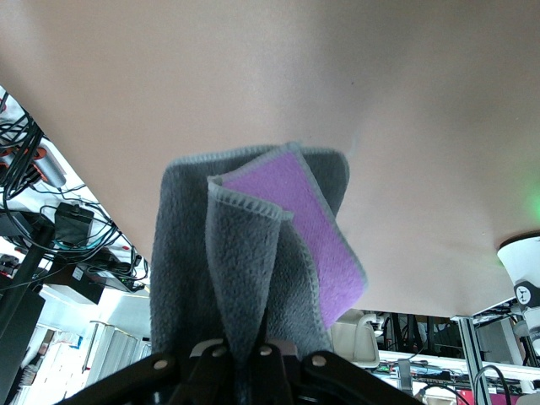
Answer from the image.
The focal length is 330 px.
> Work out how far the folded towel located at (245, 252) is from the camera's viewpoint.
approx. 12.8 centimeters
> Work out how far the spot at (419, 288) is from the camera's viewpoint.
approx. 94.6 centimeters
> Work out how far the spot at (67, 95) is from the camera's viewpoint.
approx. 47.9 centimeters
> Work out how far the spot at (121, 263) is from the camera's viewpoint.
approx. 109.5 centimeters
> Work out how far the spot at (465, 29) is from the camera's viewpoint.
approx. 34.6 centimeters
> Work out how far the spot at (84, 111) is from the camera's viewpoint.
approx. 50.2 centimeters
